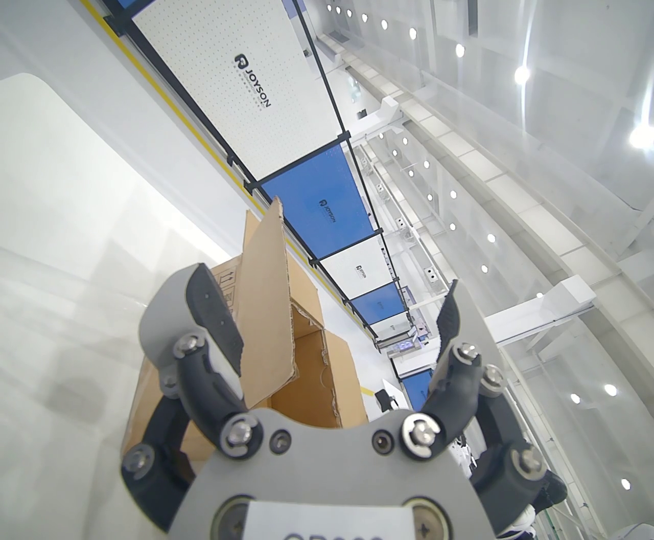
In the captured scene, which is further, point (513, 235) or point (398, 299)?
point (513, 235)

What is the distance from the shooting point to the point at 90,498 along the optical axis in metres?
0.208

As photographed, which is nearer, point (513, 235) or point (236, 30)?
point (236, 30)

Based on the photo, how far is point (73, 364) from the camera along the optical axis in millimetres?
247

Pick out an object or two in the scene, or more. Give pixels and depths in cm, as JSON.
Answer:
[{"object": "box", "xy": [306, 357], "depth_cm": 60.3}]

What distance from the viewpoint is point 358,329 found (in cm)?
490.4

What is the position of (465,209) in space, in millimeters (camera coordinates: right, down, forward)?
(4906, -2264, 9003)

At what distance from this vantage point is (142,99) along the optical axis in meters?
1.457

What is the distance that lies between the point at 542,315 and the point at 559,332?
133.5 centimetres

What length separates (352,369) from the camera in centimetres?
63.9

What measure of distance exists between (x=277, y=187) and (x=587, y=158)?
7.694 m

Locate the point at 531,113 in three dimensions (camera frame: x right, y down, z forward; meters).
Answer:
(5.460, -4.331, 6.311)

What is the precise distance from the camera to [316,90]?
79.45 inches

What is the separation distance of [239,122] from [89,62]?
41.97 inches

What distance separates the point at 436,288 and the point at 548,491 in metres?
7.735

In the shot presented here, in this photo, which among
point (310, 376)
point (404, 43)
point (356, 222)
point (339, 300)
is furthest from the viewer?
point (404, 43)

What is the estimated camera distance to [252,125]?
209.8 cm

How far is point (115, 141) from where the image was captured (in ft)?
3.763
